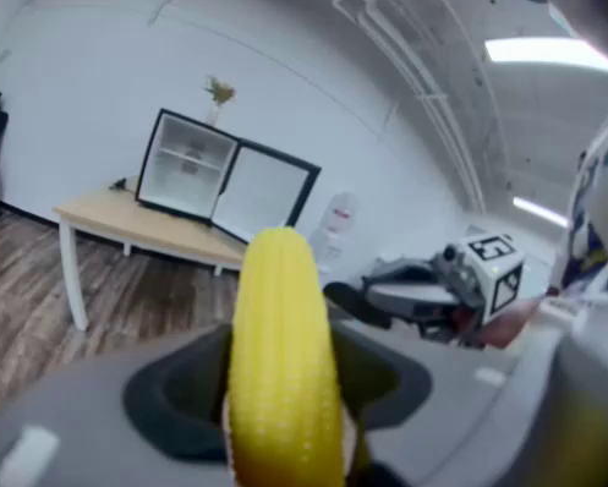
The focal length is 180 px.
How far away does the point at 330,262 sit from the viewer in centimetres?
213.9

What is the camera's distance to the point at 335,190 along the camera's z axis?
1.941 m

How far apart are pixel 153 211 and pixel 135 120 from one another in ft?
3.132

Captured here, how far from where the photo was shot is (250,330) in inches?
3.91

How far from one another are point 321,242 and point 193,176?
139.3cm

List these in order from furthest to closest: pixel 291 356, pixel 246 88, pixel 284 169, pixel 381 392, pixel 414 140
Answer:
pixel 414 140 → pixel 246 88 → pixel 284 169 → pixel 291 356 → pixel 381 392

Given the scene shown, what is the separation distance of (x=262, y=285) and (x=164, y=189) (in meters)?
1.119

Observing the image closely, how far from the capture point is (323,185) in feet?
6.074

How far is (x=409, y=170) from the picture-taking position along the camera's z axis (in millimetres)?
2350

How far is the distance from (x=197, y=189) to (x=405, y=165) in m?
2.530

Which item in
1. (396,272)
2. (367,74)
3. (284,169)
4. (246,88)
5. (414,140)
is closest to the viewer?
(396,272)

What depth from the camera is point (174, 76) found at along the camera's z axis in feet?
2.845

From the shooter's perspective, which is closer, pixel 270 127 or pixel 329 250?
pixel 270 127

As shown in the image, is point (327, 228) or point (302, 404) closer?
point (302, 404)

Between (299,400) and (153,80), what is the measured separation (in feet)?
6.072

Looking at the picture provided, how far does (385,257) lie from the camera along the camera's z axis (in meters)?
2.895

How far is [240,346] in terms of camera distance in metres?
0.097

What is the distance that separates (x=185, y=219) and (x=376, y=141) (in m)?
2.102

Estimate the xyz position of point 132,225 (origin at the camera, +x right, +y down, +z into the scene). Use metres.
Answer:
(-0.661, -0.063, 0.536)

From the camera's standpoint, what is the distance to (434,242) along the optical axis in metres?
3.529

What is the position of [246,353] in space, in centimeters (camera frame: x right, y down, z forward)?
(-3.1, 6.3, 9.4)

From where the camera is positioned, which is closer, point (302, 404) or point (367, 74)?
point (302, 404)

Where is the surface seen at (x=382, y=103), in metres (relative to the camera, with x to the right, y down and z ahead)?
(0.945, -1.579, 1.748)
